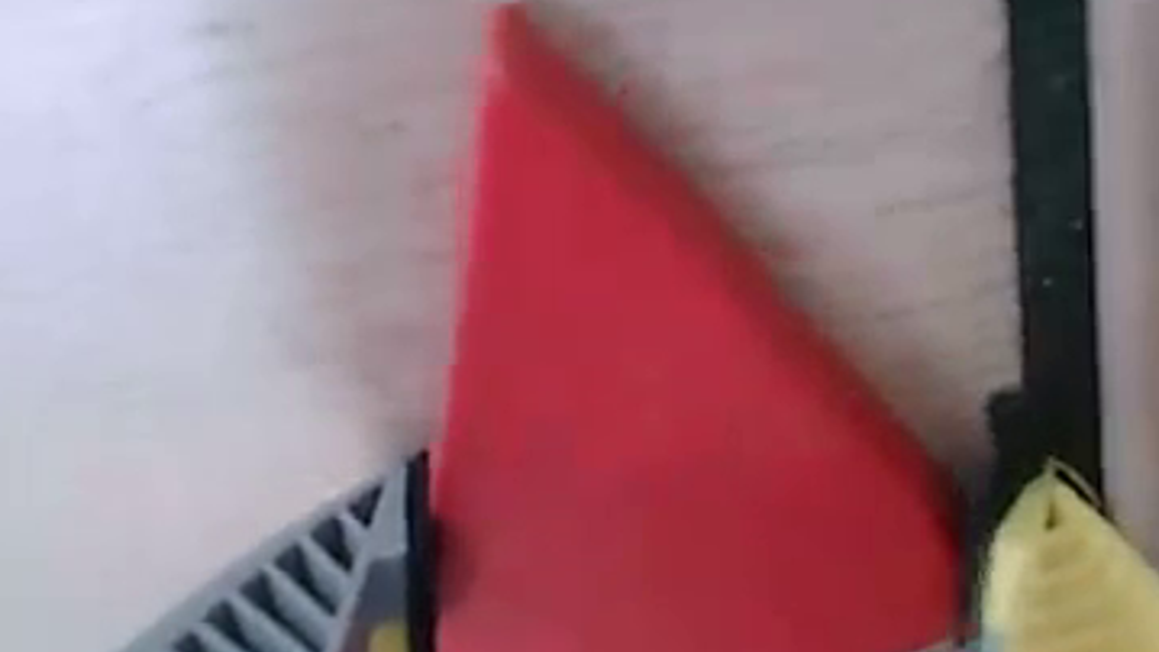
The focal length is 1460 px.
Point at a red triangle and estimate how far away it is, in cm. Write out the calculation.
Location: (631, 447)
Opposite edges: (443, 423), (960, 501)
Size in pixels = √((960 - 443)² + (501 - 423)²) = 523 px
True size ≈ 4.3 cm
Distance from the camera = focal length · true size / size in pixels = 1460 · 4.3 / 523 = 12.0 cm
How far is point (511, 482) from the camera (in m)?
0.114
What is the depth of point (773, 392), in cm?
10.7
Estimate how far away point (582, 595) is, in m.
0.123
